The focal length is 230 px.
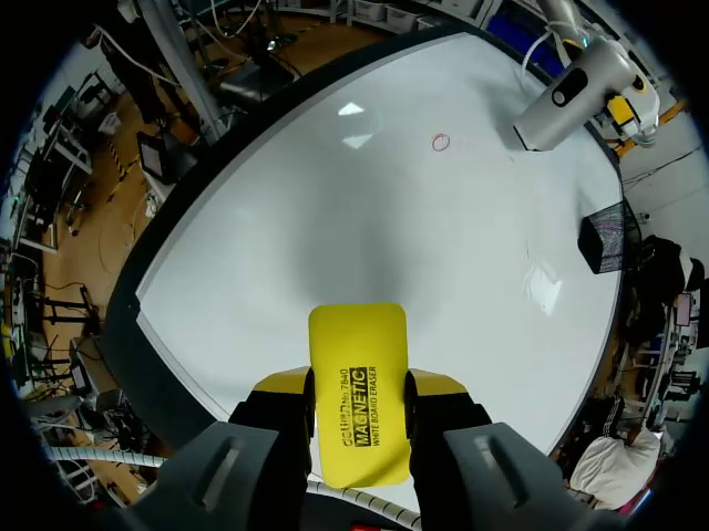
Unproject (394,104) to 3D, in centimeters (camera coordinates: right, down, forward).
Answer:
(4.3, -20.4, 23.2)

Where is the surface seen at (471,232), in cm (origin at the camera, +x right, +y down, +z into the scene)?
(11.1, -3.8, 21.4)

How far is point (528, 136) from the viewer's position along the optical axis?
0.597ft

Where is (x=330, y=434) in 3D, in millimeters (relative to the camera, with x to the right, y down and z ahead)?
(-14, 76, 88)

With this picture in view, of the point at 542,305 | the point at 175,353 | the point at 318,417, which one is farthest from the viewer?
the point at 542,305

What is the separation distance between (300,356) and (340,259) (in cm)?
9.1

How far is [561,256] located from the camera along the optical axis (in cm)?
22.3

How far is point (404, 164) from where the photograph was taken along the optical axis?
0.718 feet

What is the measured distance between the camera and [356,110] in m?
0.23

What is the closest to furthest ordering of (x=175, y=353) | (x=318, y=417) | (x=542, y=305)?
(x=318, y=417) < (x=175, y=353) < (x=542, y=305)

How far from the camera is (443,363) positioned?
0.19 metres

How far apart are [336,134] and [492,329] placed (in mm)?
258

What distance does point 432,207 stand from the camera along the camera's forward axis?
0.702 feet

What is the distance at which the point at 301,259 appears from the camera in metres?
0.20

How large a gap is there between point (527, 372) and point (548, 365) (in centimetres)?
4.2

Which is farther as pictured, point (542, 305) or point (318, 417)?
point (542, 305)

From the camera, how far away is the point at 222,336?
181 mm

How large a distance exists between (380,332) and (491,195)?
215 mm

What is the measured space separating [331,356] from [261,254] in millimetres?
133

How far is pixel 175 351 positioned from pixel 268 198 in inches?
7.24

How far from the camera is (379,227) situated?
0.678 ft

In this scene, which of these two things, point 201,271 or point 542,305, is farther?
point 542,305
